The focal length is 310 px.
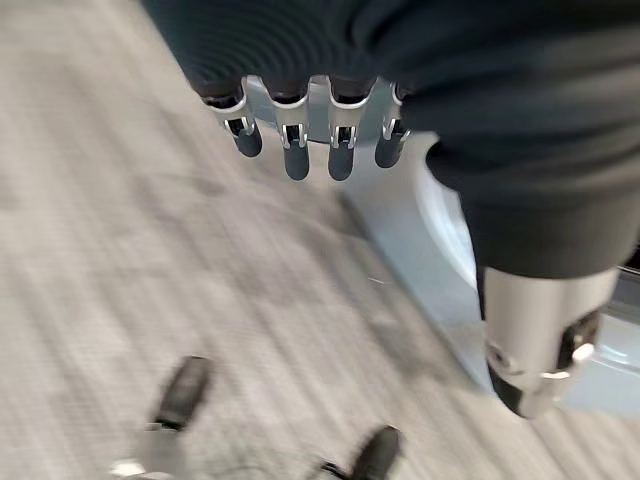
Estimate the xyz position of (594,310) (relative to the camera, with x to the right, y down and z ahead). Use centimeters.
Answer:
(6.7, 1.3, 7.8)

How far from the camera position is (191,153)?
0.713 m

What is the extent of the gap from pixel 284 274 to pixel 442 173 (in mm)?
609

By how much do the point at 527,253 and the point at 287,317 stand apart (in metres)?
0.599

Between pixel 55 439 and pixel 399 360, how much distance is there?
622mm

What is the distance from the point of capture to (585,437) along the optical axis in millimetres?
768

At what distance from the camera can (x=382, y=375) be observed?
65.5cm

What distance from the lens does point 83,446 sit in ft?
1.650

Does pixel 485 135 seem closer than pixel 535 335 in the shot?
Yes

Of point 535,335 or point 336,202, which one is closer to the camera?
point 535,335

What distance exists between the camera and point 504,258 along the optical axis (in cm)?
7.6

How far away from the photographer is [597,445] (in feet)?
2.530

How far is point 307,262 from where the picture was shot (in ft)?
2.276

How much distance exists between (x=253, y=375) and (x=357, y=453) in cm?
24.8

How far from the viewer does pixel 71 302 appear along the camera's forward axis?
56.5cm

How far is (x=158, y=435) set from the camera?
1.673ft

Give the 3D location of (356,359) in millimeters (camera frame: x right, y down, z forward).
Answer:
(62, 213, 651)

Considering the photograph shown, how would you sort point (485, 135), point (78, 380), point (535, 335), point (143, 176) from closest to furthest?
1. point (485, 135)
2. point (535, 335)
3. point (78, 380)
4. point (143, 176)

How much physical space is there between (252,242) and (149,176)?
260 millimetres

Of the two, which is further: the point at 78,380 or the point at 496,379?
the point at 78,380

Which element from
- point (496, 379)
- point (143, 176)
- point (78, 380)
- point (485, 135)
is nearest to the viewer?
point (485, 135)

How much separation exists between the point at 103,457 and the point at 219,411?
0.607ft

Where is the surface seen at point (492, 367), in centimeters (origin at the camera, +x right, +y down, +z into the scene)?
(6.2, 4.1, 11.7)
